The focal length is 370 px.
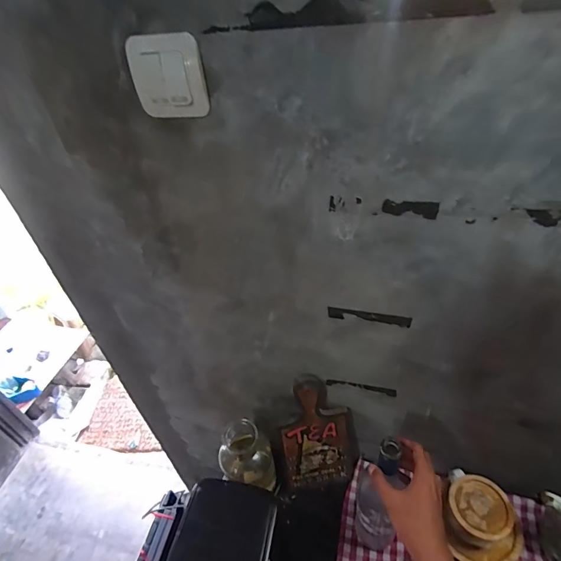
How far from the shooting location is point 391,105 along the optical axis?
36.7 centimetres

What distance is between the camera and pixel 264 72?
14.82 inches

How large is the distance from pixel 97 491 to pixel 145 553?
79.5 centimetres

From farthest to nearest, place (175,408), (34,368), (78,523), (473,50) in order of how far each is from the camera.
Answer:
(34,368), (78,523), (175,408), (473,50)

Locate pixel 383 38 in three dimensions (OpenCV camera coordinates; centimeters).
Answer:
(9.2, -21.5, 33.3)

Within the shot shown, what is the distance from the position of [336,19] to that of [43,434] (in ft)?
7.399

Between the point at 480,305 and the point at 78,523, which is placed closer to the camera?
the point at 480,305

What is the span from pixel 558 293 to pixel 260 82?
42.9cm

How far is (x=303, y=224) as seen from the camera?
478mm

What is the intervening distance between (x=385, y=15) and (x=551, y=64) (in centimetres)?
14.5

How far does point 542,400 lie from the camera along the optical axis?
58.1 cm

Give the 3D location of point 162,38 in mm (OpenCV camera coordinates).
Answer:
(-117, -240, 371)

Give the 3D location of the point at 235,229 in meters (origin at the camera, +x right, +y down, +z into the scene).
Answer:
(-0.063, -0.071, 0.522)

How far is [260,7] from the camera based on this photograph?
342 mm

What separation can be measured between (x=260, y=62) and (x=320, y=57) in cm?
6.0

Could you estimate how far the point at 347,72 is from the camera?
359 millimetres

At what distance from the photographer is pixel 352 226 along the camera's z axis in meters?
0.466

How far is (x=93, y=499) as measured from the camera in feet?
5.014

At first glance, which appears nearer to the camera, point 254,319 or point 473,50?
point 473,50

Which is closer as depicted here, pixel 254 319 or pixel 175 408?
pixel 254 319

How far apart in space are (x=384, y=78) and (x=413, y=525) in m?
0.499

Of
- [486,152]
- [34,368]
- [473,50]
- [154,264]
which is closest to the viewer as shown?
[473,50]

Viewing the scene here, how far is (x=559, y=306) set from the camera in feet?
1.543
